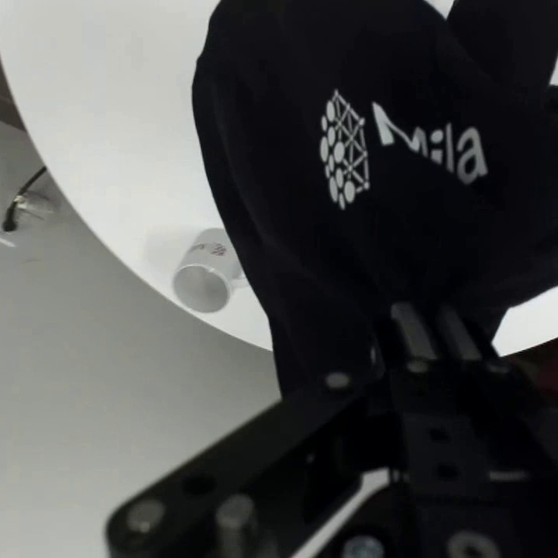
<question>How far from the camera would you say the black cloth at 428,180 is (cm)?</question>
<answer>around 18.6 centimetres</answer>
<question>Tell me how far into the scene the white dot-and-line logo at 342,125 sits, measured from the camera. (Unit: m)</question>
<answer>around 0.201 metres</answer>
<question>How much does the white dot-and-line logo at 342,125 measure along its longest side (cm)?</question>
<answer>around 4.0 centimetres</answer>
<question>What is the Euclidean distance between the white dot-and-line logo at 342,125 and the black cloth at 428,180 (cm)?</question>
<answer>around 3.8 centimetres</answer>
